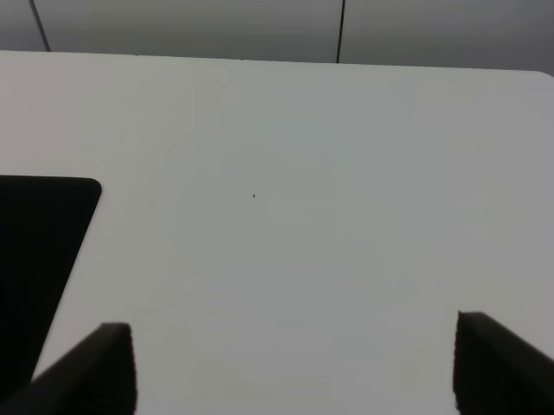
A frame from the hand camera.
Depth estimate for the spot at pixel (141, 108), please. (in mm) No need to be exact. Number only.
606

If I drew a straight line from the spot at pixel (177, 81) to the spot at pixel (540, 209), how long would it be? (in mm) No need to be exact. Number only.
426

Estimate, in the real 3D scene, the distance from the spot at pixel (141, 108) to the spot at pixel (220, 345). (in mm) No need to be exact. Number only.
316

